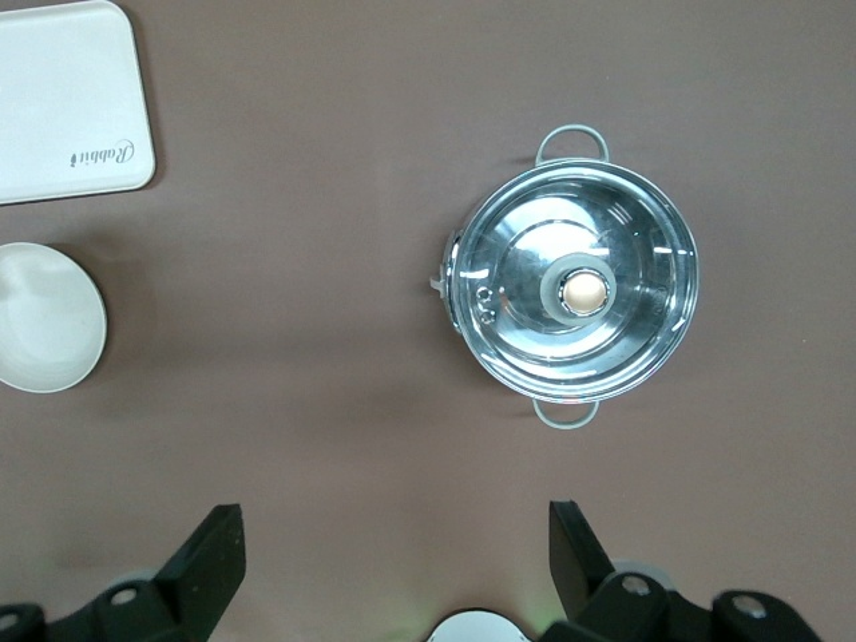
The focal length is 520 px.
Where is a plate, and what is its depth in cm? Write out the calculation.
Location: (51, 306)
Edges: (53, 250), (53, 391)
Size in the image = 391 − 250 = 141 px
Real size ≈ 18.3 cm
Distance from the camera = focal length × real size ÷ size in the image = 520 × 18.3 ÷ 141 = 67.5 cm
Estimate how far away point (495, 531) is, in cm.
69.5
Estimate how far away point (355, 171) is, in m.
0.63
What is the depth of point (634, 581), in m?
0.10
